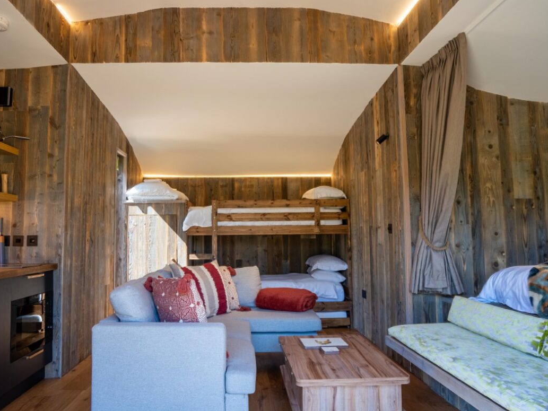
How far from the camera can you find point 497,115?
336 cm

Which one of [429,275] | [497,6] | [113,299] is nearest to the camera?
[113,299]

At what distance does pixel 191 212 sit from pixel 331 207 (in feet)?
5.44

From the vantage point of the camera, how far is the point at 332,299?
4.53 meters

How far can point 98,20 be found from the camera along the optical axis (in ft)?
10.5

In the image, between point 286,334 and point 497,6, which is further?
point 286,334

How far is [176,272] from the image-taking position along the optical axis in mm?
2837

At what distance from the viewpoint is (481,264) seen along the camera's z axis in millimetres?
3168

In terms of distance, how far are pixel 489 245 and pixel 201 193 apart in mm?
3877

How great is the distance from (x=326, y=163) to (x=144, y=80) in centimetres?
291

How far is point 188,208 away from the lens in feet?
17.1

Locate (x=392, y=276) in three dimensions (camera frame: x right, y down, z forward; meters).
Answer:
(0.98, 0.59, 3.45)

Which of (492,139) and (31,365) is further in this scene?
(492,139)

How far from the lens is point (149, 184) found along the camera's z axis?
16.3 feet

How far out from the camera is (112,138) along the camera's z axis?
4.29 m

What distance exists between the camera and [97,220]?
3740 millimetres

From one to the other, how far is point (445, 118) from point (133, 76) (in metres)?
2.52

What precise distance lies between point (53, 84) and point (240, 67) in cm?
150

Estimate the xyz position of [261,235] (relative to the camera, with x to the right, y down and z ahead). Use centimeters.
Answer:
(-18, 41, 555)

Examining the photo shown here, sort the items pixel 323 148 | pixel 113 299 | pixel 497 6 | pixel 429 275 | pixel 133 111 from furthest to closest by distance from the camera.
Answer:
pixel 323 148 → pixel 133 111 → pixel 429 275 → pixel 497 6 → pixel 113 299

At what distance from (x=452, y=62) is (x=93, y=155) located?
121 inches

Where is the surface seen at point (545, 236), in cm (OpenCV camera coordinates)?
(213, 25, 333)

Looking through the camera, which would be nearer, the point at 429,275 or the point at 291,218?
the point at 429,275
